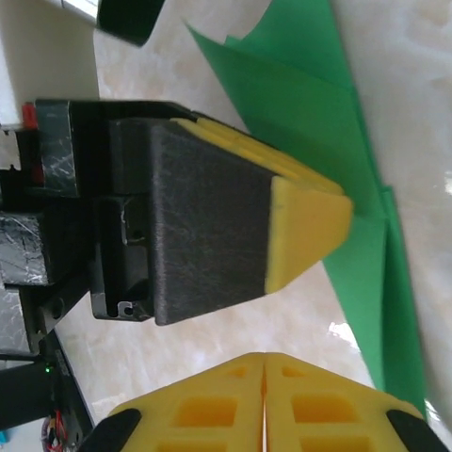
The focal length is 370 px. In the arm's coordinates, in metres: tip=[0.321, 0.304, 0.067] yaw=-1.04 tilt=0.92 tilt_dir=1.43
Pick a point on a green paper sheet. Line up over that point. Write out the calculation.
Green paper sheet: pixel (339, 122)
Spot straight below the gripper: (377, 335)
Offset right in the picture ~ -0.011 m
Offset up in the picture ~ 0.080 m
Picture right, in the arm's axes = (cos(yaw), sin(yaw)) = (cos(-1.04), sin(-1.04)) = (0.506, -0.862)
Picture up, in the arm's axes = (-sin(yaw), cos(yaw)) = (0.862, 0.506)
Move = offset right * picture right + offset up * picture up = -0.011 * (0.506, -0.862) + 0.080 * (0.862, 0.506) = (0.063, 0.050) m
Target = tip + move = (0.321, 0.304) + (0.063, 0.050) = (0.384, 0.354) m
Distance to move = sqrt(0.063**2 + 0.050**2) = 0.080 m
Lined up before moving (within 0.02 m)? 0.080 >= 0.02, so no
